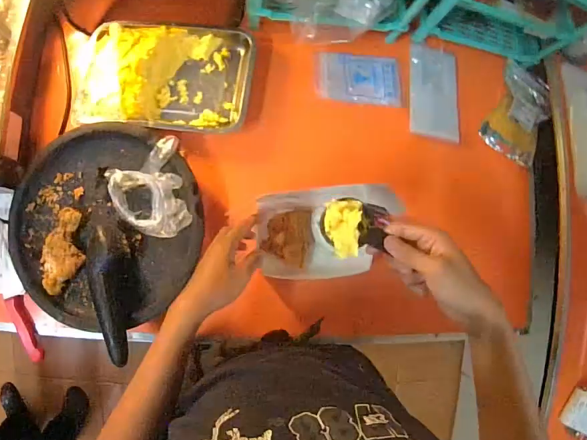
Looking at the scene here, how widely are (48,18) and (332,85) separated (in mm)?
571

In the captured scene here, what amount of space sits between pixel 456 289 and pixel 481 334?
0.060 m

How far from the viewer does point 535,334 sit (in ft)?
5.273

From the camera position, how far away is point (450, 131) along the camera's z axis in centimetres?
76.0

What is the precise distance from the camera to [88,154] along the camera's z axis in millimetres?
650

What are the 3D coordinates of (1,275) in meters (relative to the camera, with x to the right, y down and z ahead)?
(-0.540, 0.090, 0.614)

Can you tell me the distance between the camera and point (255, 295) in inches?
27.21

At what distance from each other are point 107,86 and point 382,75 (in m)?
0.503

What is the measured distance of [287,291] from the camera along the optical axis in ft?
2.338

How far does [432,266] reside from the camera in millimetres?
405

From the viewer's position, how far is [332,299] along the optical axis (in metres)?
0.722

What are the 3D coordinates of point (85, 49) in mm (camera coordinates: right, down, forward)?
(-383, -334, 657)

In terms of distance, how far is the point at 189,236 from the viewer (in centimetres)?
64.2

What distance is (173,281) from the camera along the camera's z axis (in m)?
0.633

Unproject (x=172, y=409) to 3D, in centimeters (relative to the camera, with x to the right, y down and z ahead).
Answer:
(-13.7, 21.5, 41.8)
